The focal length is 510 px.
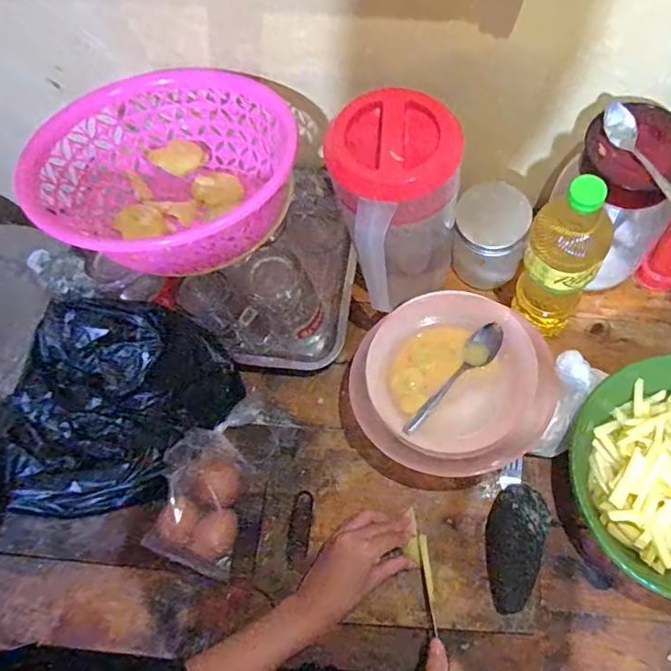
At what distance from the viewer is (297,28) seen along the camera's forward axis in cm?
57.8

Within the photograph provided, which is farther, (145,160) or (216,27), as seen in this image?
(145,160)

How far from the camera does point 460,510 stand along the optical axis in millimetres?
536

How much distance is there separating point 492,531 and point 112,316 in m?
0.492

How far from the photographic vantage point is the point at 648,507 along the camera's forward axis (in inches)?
18.30

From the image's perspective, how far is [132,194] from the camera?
670 mm

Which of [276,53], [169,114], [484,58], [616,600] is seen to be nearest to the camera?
[616,600]

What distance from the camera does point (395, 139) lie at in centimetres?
47.9

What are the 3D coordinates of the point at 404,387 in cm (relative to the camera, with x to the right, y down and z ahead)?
(8.3, 6.2, 57.5)

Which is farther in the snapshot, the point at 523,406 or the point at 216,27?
the point at 216,27

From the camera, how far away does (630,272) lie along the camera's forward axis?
609 mm

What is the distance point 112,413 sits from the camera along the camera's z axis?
2.094 ft

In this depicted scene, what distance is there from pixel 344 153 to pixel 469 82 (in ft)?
0.661

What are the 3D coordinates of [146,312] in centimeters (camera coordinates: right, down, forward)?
(-20.7, -2.2, 63.3)

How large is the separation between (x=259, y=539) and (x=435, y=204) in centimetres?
40.2

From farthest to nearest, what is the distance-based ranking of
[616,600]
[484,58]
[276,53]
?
1. [276,53]
2. [484,58]
3. [616,600]

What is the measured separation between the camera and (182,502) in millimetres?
568

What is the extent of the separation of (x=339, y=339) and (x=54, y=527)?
0.385 m

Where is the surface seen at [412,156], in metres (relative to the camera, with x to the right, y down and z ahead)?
(0.075, -0.160, 0.472)

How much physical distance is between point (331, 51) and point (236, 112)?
131 mm

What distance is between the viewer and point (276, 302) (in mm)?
585

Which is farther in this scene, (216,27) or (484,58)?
(216,27)

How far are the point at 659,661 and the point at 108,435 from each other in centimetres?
65.1
